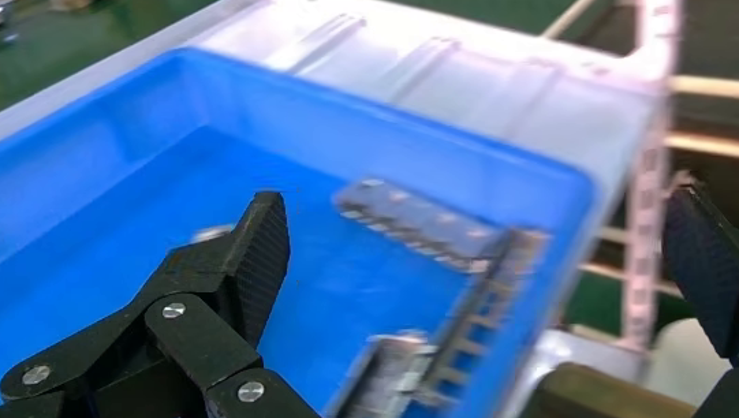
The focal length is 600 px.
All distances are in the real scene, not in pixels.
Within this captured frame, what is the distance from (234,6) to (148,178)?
31.6 centimetres

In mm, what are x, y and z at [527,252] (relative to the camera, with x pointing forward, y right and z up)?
(372, 102, -27)

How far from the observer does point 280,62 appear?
2.028ft

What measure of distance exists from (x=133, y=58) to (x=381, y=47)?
0.25 m

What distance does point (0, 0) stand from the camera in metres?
4.26

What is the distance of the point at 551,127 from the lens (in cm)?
49.9

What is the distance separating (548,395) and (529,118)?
0.28 m

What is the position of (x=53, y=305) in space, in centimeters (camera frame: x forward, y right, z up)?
(39.9, -19.5, -6.0)

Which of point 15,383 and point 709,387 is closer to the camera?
point 15,383

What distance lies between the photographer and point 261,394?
89mm

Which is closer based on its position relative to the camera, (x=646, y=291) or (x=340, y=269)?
(x=340, y=269)

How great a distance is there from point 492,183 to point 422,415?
151 millimetres

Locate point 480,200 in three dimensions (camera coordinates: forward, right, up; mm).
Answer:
(395, 75, 6)

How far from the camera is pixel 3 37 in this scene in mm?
3912

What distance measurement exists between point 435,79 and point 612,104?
17.0 cm

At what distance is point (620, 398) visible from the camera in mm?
567

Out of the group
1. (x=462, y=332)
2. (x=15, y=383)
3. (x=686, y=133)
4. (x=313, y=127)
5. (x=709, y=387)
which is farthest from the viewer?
(x=686, y=133)

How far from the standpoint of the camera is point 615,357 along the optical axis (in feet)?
2.26

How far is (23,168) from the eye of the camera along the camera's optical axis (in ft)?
1.40

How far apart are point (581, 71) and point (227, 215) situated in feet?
1.15

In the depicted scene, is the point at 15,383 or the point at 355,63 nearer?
the point at 15,383

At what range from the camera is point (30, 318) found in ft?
1.29

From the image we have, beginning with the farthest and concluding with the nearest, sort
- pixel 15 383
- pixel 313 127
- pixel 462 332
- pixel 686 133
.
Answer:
pixel 686 133
pixel 313 127
pixel 462 332
pixel 15 383
